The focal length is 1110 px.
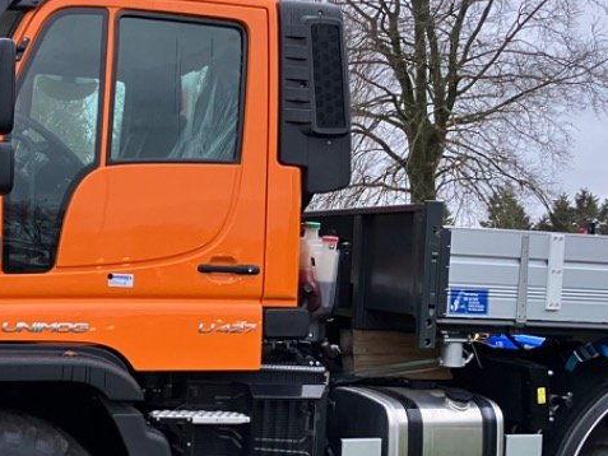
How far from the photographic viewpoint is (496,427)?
5221 mm

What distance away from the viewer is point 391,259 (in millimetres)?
5304

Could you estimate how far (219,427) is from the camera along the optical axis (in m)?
4.66

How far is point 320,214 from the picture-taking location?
580 cm

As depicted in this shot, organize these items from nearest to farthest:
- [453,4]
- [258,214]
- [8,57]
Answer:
[8,57]
[258,214]
[453,4]

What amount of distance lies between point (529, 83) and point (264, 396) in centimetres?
1562

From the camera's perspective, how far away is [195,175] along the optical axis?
15.1 feet

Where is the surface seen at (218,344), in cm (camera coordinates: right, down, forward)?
(-36, 49, 462)

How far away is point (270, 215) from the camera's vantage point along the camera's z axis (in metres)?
4.73

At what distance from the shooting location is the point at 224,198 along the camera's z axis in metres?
4.66

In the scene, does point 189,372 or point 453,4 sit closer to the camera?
point 189,372

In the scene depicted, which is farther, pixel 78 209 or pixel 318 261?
pixel 318 261

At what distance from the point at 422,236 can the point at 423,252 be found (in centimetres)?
8

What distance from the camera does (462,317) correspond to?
493 cm

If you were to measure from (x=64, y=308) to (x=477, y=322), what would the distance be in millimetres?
1830

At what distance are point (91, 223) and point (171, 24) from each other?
907 mm

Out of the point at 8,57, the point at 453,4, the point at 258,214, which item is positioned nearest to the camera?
the point at 8,57

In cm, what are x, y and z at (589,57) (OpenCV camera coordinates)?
(489, -290, 1968)

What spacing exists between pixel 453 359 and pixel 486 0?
15.5m

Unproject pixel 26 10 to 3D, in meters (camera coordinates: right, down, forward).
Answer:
(-1.12, -0.87, 4.46)

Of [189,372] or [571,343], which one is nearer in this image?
[189,372]

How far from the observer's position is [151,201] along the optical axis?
14.9ft

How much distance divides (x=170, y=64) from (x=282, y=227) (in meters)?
0.83
